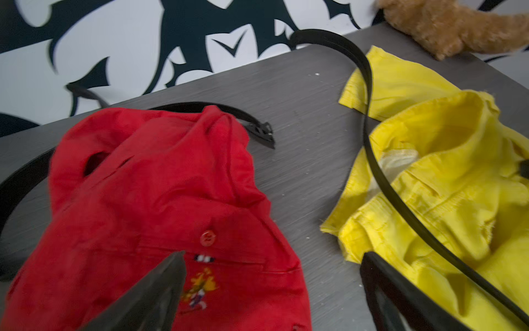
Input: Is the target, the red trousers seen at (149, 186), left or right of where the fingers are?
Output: left
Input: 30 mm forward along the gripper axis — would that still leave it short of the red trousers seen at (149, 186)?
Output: yes
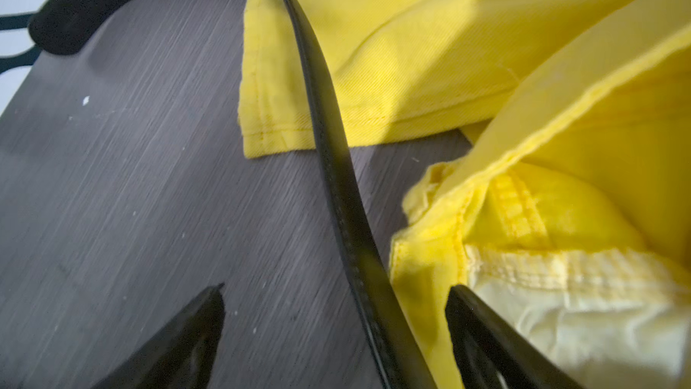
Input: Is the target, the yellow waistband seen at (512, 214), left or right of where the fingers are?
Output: right
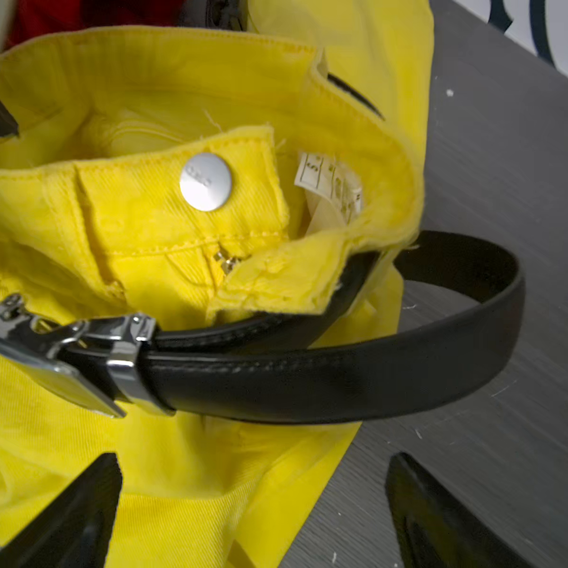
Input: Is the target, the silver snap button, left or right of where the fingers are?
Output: left
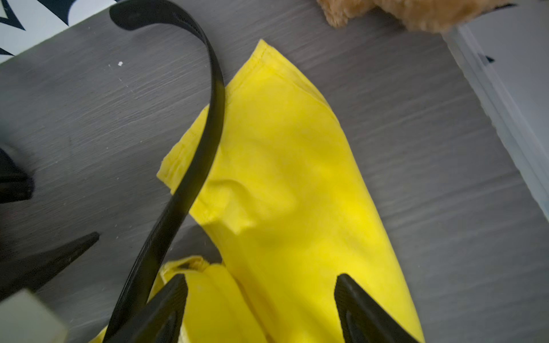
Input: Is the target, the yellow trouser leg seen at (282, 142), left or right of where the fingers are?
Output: right
